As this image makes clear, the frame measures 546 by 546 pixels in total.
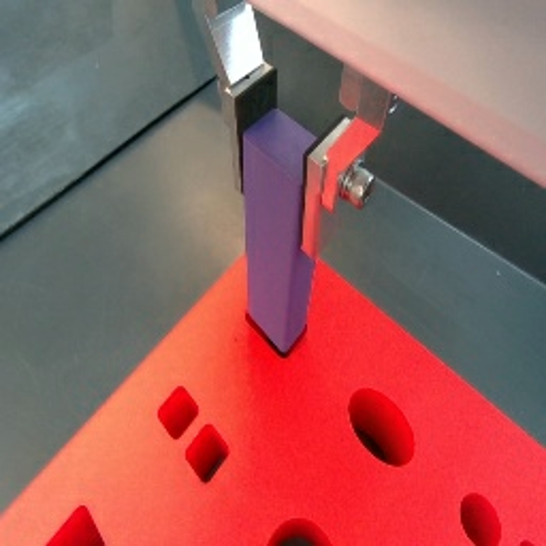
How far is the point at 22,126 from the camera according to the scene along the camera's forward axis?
33.0 centimetres

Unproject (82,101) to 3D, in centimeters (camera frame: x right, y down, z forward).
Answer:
(-20.0, -14.0, 35.8)

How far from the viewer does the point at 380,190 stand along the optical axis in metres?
0.333

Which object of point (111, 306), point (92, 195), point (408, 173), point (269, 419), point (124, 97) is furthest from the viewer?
point (124, 97)

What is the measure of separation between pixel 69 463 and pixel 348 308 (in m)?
0.172

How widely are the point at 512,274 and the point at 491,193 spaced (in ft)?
0.182

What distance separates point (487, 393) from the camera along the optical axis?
23.4cm

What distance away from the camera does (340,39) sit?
0.077 metres

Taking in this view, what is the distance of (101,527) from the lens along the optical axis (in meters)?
0.160

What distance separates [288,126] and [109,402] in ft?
0.494

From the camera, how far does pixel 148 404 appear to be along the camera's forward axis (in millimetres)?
188

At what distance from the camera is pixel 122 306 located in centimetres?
28.0

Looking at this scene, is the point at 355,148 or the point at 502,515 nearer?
the point at 355,148

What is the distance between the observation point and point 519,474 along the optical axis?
6.48 inches

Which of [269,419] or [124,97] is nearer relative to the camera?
[269,419]

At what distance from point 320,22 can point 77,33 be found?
38.7cm

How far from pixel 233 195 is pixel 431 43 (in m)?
0.284

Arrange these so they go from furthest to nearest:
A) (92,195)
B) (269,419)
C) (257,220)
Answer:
(92,195)
(269,419)
(257,220)

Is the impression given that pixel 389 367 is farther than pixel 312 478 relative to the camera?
Yes

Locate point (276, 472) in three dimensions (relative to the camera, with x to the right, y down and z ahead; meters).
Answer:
(0.005, 0.076, 0.169)

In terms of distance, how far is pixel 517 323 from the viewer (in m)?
0.259

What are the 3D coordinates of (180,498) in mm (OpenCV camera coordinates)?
(-43, 84, 165)

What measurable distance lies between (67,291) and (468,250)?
35.5cm
